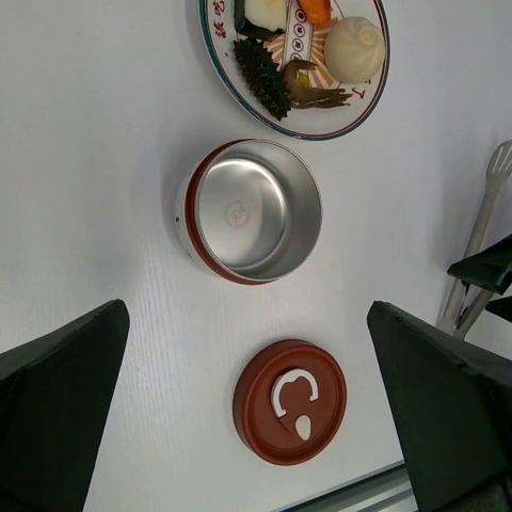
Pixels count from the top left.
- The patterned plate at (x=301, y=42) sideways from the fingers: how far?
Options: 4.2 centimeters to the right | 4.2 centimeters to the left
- 4.2 centimeters to the right
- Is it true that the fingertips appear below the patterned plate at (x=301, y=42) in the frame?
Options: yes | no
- yes
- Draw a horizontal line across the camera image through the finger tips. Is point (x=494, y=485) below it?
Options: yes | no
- yes
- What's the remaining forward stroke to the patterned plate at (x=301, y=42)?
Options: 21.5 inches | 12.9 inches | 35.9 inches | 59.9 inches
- 12.9 inches
